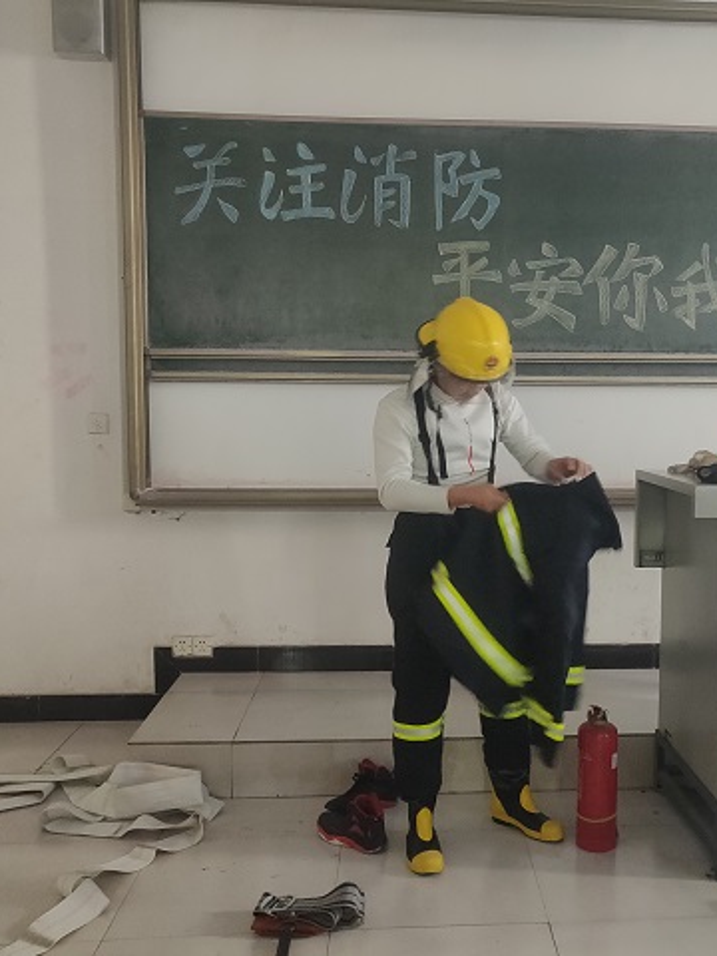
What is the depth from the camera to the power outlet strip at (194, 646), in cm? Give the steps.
Edge pixels: (170, 647), (213, 647)
True size across the line of sight ≈ 19.1 cm
Size in pixels = 213 - 170 = 43 px
Focal length ≈ 920 px
Depth = focal length * true size / size in pixels = 920 * 19.1 / 43 = 408.7 cm
